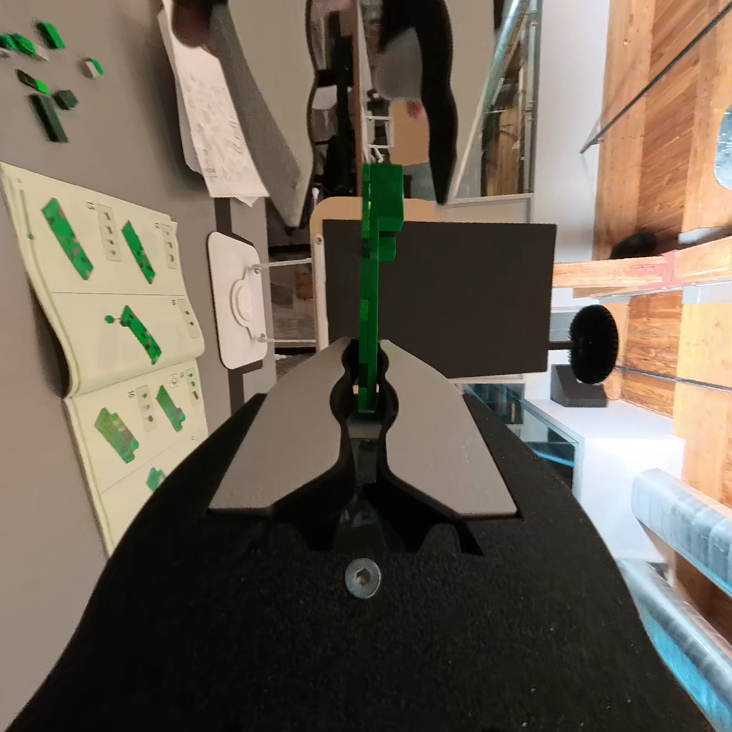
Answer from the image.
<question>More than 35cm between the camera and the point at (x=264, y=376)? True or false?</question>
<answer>true</answer>
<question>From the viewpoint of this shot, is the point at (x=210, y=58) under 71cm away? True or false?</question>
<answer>true</answer>
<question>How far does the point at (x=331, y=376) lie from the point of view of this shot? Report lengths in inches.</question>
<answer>roughly 4.0in</answer>
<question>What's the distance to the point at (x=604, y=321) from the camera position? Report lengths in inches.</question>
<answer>roughly 57.5in</answer>
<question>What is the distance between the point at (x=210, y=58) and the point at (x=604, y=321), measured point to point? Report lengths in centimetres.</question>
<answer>roughly 171.2cm</answer>
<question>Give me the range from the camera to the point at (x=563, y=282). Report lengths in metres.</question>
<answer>roughly 2.398m</answer>
